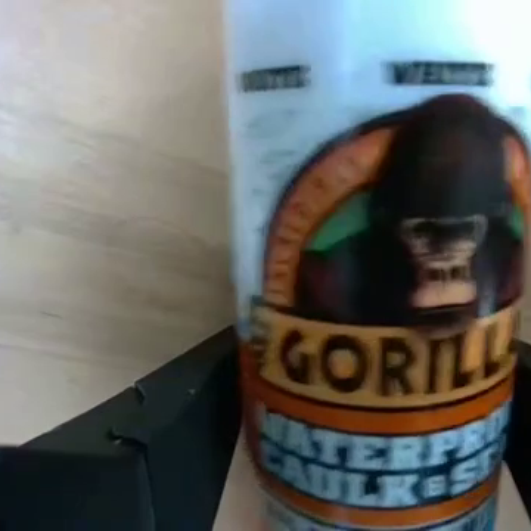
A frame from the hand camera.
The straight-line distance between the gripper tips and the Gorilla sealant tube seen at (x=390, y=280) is 49 millimetres.
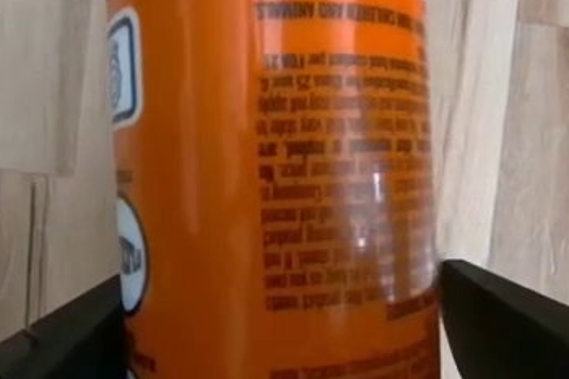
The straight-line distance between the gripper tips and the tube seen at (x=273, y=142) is 46 millimetres.
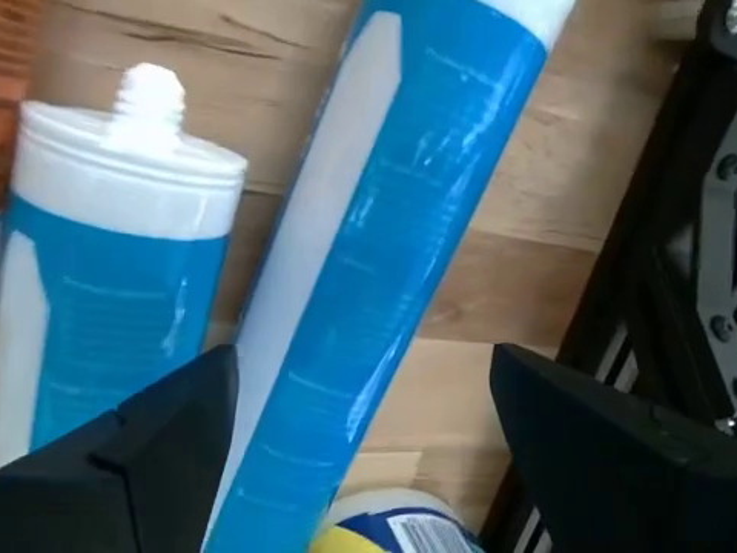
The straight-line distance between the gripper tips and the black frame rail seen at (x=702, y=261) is 125 millimetres.
